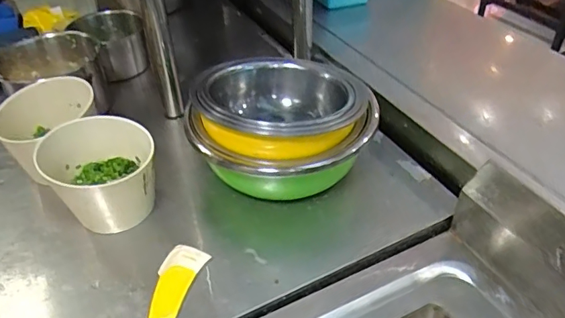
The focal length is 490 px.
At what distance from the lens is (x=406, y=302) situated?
58.7 cm

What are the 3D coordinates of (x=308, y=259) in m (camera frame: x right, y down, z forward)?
(0.033, 0.127, 0.618)

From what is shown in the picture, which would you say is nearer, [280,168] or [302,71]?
[280,168]

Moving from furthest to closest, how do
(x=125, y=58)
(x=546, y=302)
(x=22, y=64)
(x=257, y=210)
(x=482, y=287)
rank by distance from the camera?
(x=125, y=58), (x=22, y=64), (x=257, y=210), (x=482, y=287), (x=546, y=302)

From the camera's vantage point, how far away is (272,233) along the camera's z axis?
2.134 ft

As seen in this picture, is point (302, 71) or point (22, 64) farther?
point (22, 64)

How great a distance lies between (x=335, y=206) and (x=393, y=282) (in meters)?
0.135

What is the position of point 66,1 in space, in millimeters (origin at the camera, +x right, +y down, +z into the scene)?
(-462, -337, 1044)

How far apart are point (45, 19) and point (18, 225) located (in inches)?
21.79

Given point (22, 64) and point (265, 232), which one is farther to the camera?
point (22, 64)

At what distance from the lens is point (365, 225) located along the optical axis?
2.175 feet

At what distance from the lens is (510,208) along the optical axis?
0.585 meters

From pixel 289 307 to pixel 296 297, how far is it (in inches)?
0.60

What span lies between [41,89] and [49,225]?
0.219 m

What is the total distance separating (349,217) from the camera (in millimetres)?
670

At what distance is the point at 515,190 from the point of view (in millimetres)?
581

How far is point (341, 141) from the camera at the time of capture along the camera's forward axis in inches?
25.66

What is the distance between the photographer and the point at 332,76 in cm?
70.6

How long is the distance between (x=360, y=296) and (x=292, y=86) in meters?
0.329

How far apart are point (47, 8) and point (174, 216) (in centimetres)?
63.5

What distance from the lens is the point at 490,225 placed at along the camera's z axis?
1.997 ft

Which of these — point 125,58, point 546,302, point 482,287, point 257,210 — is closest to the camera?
point 546,302

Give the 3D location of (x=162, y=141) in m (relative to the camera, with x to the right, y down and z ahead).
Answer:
(-0.200, -0.029, 0.809)
